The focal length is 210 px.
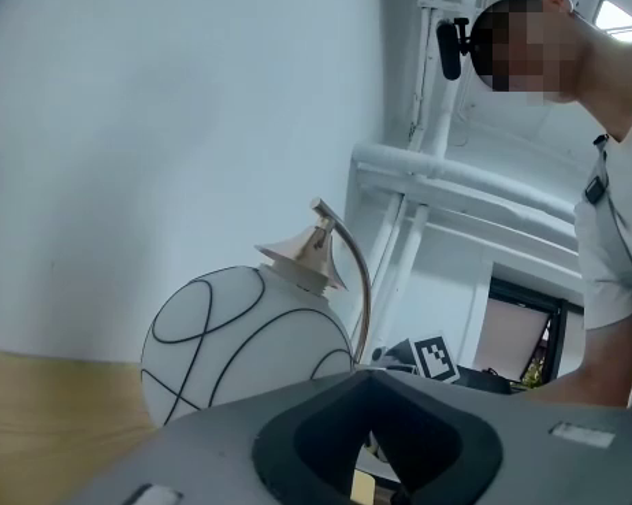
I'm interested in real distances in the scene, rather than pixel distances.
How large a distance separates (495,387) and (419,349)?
974 millimetres

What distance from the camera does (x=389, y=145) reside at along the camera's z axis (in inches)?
65.31

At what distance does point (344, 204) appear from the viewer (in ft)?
4.404

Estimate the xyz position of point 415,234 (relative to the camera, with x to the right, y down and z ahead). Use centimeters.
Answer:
(61.9, -11.7, 119.5)

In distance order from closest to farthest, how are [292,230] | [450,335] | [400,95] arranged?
[292,230] < [450,335] < [400,95]

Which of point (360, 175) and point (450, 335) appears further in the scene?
point (360, 175)

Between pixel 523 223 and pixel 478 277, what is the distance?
48.2cm

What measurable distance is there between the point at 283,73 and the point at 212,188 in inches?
17.08

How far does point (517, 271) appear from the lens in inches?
42.48

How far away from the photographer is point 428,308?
46.14 inches

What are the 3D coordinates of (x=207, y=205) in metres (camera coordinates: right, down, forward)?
(-0.291, -0.122, 0.533)

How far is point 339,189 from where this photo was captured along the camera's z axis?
1209 millimetres

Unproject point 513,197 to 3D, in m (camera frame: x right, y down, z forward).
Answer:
(1.101, -0.331, 0.824)

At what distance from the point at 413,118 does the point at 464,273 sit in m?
1.318

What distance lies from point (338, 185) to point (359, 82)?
2.016 feet

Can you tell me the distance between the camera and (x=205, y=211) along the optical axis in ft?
1.757

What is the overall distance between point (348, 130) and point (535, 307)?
6.684ft

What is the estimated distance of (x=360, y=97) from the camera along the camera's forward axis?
104.1 centimetres

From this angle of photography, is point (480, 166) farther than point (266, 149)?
Yes

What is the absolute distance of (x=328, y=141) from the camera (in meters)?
0.941

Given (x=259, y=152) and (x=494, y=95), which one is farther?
(x=494, y=95)

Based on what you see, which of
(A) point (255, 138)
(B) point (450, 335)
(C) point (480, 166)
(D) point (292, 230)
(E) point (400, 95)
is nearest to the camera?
(A) point (255, 138)

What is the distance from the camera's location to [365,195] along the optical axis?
156.8 cm
